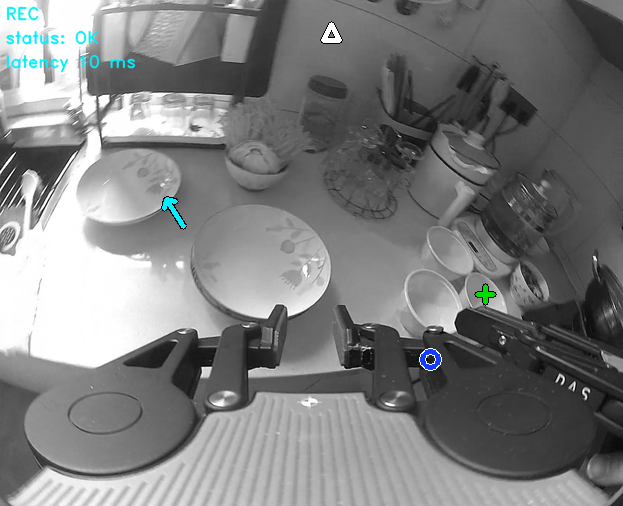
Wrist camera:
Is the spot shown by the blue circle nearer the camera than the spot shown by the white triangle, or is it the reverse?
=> the spot shown by the blue circle
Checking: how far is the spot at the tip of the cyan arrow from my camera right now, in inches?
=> about 16.1 in
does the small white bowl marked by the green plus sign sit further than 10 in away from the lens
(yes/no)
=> yes
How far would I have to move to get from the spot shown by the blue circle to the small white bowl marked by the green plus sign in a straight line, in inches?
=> about 20.7 in
